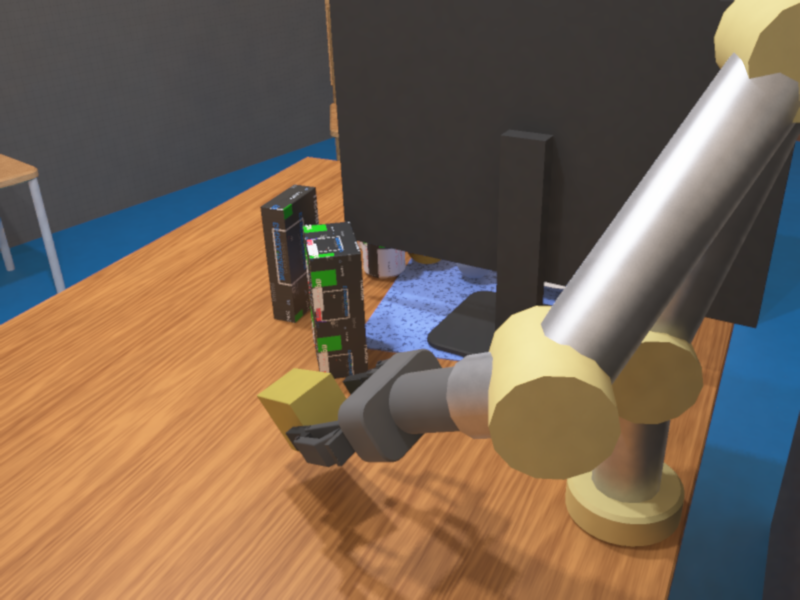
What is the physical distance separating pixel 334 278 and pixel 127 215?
2.719 meters

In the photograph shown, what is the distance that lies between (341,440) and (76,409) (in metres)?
0.454

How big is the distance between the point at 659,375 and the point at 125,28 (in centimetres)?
313.2

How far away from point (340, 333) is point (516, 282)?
9.02 inches

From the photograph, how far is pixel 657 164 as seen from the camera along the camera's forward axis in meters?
0.546

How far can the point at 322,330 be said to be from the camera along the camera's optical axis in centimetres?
95.2

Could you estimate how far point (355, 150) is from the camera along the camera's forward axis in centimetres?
106.7

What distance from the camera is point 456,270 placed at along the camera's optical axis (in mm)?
1243

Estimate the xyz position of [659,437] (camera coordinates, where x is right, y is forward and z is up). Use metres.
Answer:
(0.229, 0.698, -0.121)

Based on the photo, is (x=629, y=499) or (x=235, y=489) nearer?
(x=629, y=499)

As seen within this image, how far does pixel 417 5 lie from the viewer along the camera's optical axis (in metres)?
0.931

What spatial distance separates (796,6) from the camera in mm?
507

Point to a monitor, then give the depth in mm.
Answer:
(521, 137), 907 mm

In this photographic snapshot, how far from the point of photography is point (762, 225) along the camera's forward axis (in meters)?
0.834

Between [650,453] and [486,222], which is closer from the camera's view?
[650,453]

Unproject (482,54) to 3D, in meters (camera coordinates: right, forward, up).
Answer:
(0.095, 0.915, 0.284)

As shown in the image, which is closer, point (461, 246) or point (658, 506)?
point (658, 506)

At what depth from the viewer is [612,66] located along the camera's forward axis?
33.27 inches
